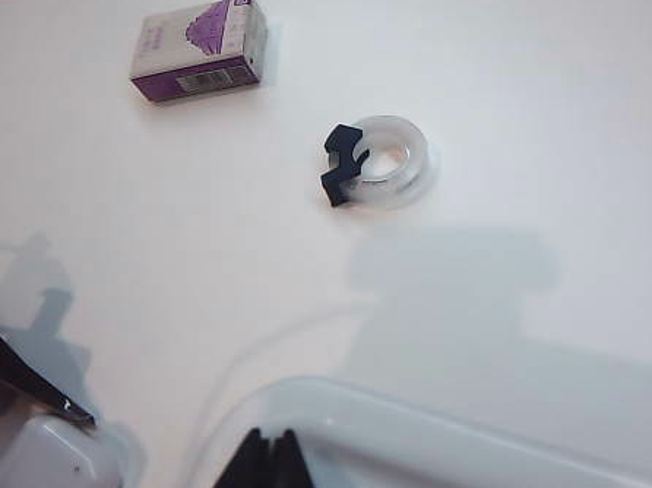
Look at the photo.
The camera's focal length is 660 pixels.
In the depth comparison of the purple-and-white box at <199, 50> and the black clip at <341, 162>, the closer one is the black clip.
The estimate for the length of the purple-and-white box at <199, 50> is 82 millimeters.
